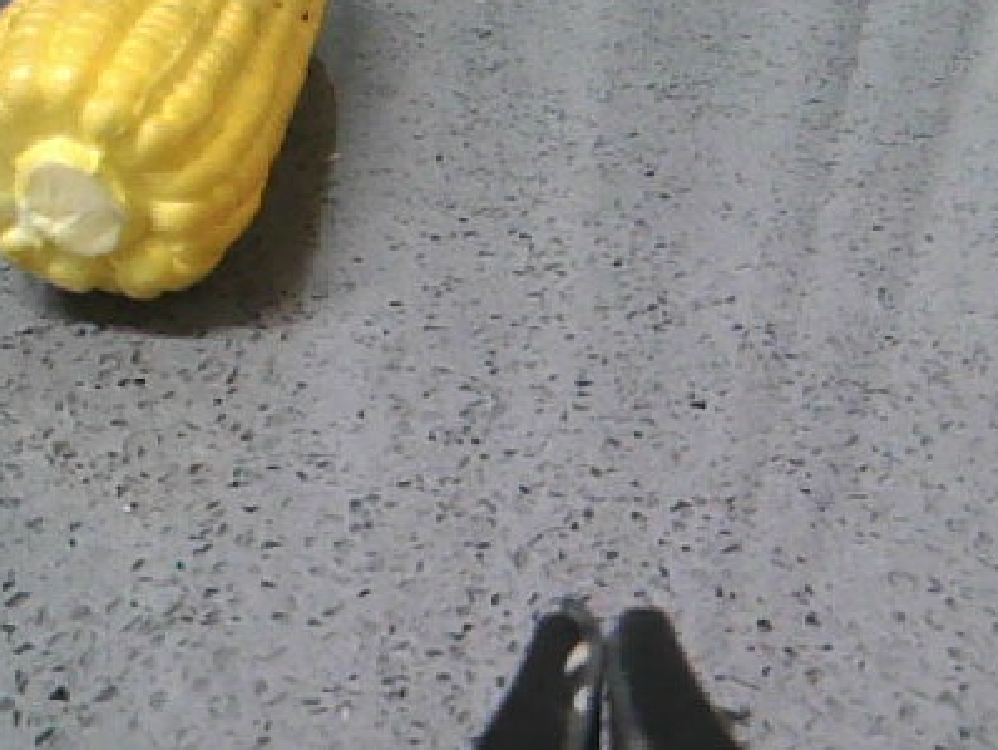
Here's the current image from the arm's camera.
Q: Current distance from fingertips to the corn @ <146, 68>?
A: That's about 0.133 meters.
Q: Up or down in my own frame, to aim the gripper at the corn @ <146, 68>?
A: It's up in the gripper's frame.
